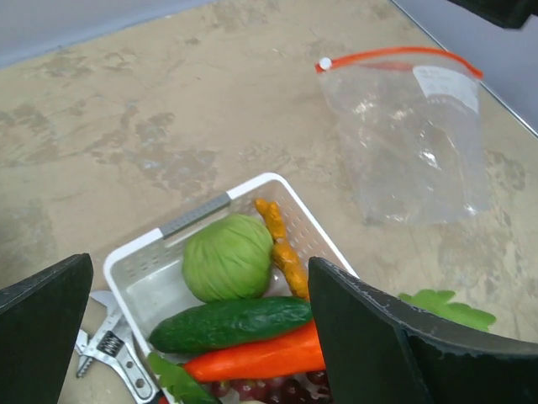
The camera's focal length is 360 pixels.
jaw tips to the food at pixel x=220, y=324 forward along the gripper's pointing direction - 5.3 centimetres
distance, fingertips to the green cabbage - 19.6 centimetres
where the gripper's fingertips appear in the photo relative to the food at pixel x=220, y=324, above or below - above
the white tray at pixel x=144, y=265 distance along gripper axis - 12.8 centimetres
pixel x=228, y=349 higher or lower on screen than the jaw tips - lower
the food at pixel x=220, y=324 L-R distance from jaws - right by 1.1 centimetres
